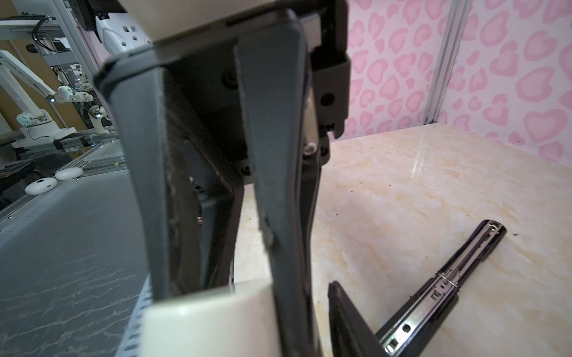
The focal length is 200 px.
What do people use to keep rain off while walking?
An umbrella

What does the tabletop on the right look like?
It is a glossy, cream-coloured surface with a marble-like look.

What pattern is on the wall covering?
It has a pattern of pink hearts on a paler pink background.

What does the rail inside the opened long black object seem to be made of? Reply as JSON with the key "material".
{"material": "metal"}

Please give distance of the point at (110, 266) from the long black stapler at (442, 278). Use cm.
48.1

